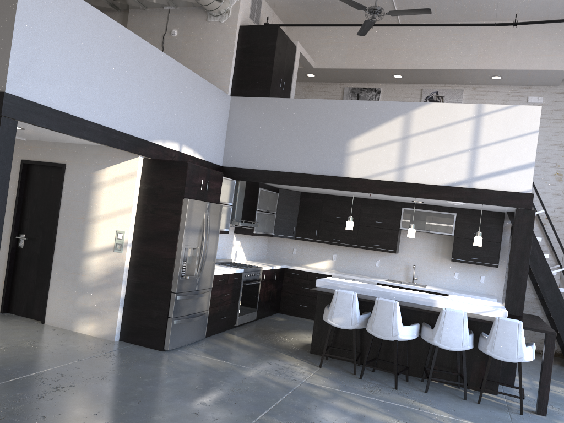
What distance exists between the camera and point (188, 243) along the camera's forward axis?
5666mm

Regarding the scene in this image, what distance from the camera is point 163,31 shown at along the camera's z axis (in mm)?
8111

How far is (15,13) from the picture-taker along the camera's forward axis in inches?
159

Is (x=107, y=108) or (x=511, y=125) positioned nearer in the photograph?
(x=107, y=108)

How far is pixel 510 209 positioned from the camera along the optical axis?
7.37m

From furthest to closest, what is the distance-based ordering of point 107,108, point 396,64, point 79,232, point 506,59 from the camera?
point 396,64
point 506,59
point 79,232
point 107,108

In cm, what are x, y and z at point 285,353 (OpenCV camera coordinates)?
(4, 170, 619)

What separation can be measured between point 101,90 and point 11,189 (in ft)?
7.83

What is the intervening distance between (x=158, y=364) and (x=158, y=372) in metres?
0.23

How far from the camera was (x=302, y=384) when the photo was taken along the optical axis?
503 centimetres

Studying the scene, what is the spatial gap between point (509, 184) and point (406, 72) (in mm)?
3456

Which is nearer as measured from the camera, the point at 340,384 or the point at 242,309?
the point at 340,384

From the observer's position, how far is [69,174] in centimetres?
610

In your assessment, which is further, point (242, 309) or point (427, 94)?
point (427, 94)

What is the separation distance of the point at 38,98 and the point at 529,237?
18.5ft

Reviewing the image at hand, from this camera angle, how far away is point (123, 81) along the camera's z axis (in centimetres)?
532

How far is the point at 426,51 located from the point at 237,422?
7.05m

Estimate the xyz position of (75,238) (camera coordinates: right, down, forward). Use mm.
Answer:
(-2544, 236, 6006)

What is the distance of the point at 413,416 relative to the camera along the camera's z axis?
14.9 feet

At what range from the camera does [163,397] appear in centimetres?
421

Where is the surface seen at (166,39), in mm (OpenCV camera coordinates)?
(-1909, -2973, 8081)

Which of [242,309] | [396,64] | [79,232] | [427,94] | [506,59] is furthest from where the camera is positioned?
[427,94]

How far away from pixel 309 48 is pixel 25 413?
304 inches
